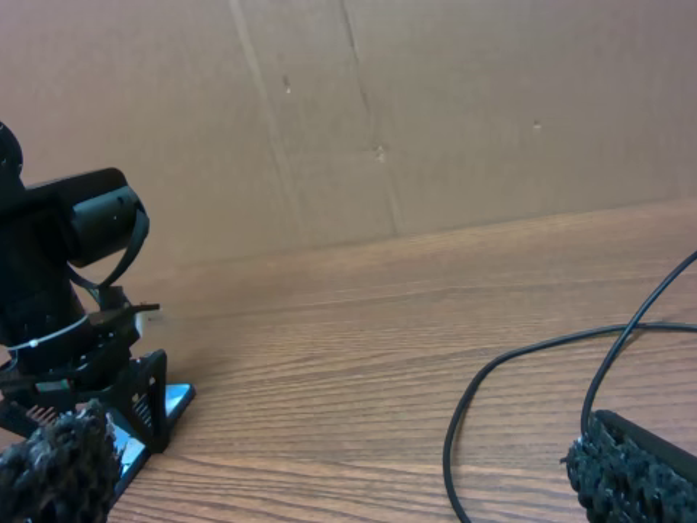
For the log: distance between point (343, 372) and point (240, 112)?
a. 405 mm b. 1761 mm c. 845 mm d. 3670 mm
a
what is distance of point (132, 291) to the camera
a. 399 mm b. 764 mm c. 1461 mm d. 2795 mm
b
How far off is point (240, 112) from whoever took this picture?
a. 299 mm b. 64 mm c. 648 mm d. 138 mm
c
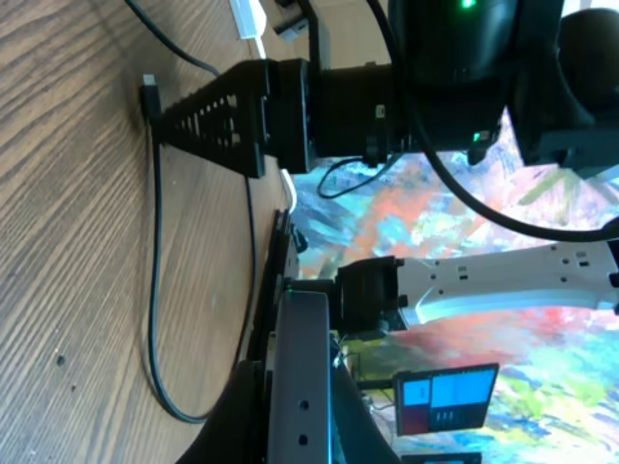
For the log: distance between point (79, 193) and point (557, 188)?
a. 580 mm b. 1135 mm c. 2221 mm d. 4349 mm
b
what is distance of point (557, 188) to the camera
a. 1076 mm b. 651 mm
a
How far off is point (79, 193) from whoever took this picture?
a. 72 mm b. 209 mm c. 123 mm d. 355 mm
b
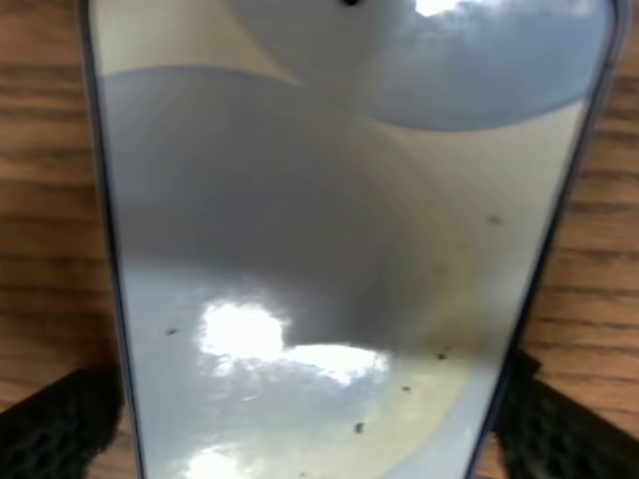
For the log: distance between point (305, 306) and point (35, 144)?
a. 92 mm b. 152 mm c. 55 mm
c
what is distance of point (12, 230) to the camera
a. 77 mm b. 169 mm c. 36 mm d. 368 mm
a
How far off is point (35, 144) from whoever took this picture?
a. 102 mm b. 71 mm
b
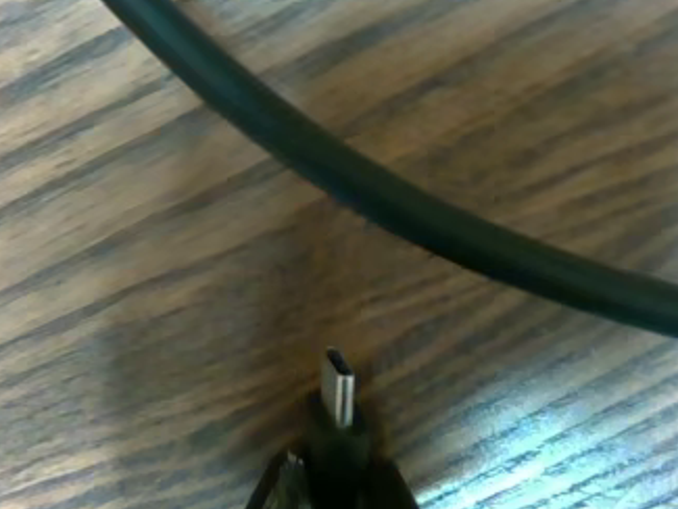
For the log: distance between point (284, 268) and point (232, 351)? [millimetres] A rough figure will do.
14 mm
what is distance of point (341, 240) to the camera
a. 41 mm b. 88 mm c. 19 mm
b
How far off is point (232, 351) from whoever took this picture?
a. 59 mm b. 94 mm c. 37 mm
b
